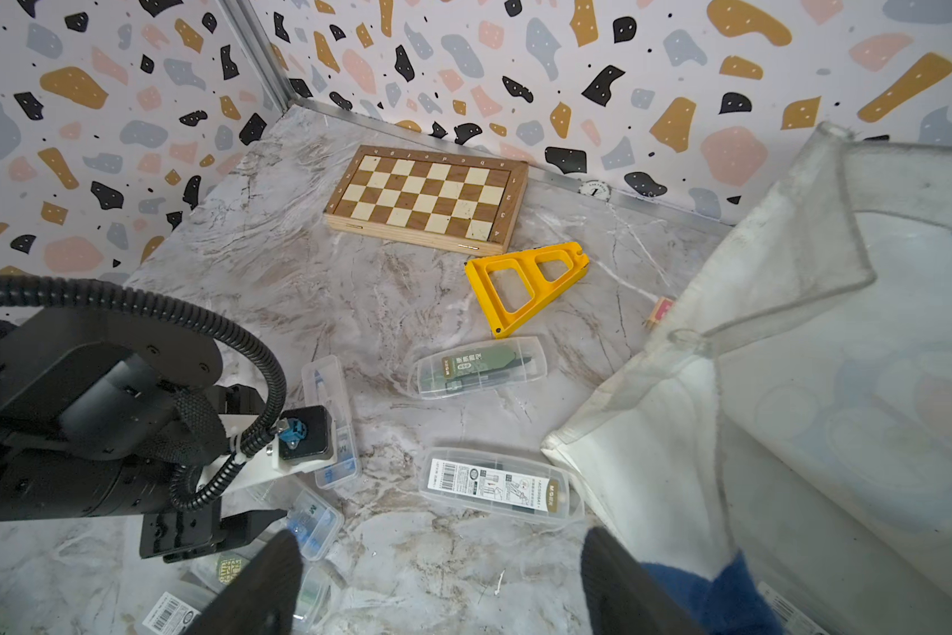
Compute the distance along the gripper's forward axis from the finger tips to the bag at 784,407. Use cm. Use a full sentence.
Along where the gripper points, the separation between its tips and the bag at 784,407 is 17.0 cm.

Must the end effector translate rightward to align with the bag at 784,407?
yes

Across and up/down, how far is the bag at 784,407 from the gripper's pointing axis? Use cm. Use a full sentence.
To center the bag at 784,407 on the tool axis, the gripper moves 25.6 cm right and 8.5 cm down.

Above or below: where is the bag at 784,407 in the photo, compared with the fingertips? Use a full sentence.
The bag at 784,407 appears above the fingertips in the photo.

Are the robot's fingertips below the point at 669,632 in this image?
No.

